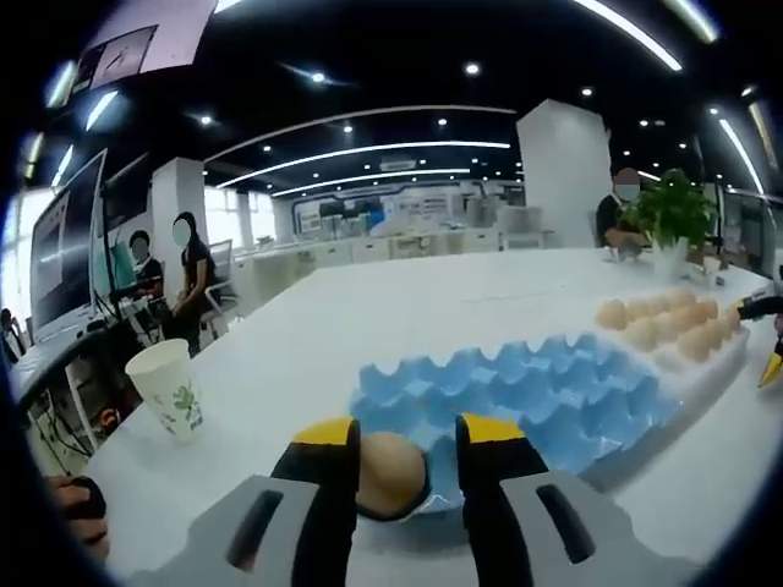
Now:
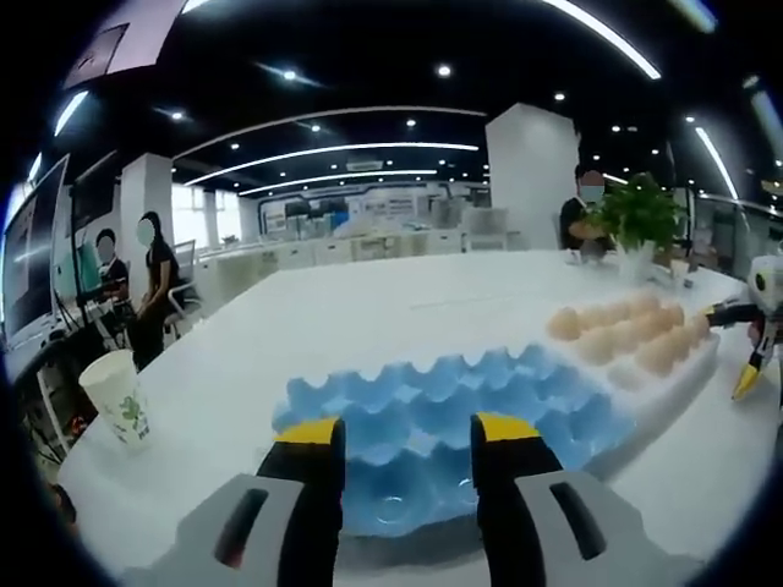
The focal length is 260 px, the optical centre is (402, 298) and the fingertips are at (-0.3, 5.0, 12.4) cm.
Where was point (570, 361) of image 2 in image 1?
[622, 347]
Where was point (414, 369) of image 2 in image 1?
[482, 355]
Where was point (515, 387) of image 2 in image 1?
[575, 370]
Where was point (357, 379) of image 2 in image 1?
[430, 364]
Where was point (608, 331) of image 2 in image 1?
[652, 321]
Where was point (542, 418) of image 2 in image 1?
[603, 397]
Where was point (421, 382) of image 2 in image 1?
[491, 366]
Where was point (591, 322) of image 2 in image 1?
[636, 313]
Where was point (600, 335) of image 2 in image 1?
[645, 325]
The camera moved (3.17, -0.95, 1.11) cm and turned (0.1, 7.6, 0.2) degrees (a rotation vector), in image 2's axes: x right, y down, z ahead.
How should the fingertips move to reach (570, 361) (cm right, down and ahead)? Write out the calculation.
Match in image 1: (622, 347)
Lens distortion: too large to triangulate
Estimated depth ~ 19.2 cm
Right of the camera ~ 15.1 cm
Down from the camera ~ 5.6 cm
Offset = (right, down, depth) - fingertips = (15.1, 5.6, 19.2) - (-0.3, 5.0, 12.4) = (15.4, 0.6, 6.8) cm
Would closing now pinch that exact spot? no
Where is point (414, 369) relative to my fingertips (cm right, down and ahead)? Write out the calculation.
Match in image 1: (482, 355)
Lens distortion: too large to triangulate
Estimated depth ~ 21.5 cm
Right of the camera ~ 1.0 cm
Down from the camera ~ 6.1 cm
Offset = (right, down, depth) - fingertips = (1.0, 6.1, 21.5) - (-0.3, 5.0, 12.4) = (1.3, 1.1, 9.1) cm
Would closing now pinch that exact spot? no
